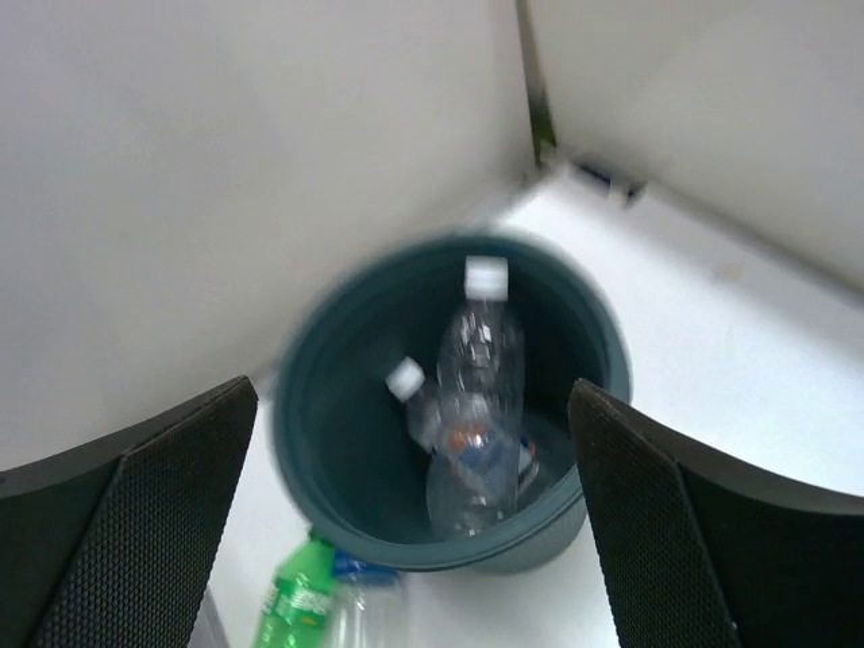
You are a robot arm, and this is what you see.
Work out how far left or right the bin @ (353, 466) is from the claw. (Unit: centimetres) 5.5 cm left
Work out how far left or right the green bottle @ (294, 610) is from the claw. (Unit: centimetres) 11.6 cm left
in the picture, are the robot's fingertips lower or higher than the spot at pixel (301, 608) higher
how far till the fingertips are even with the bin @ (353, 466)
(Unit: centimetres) 9.5 cm
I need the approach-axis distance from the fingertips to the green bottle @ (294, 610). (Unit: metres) 0.020 m
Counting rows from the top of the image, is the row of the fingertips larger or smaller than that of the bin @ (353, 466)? smaller
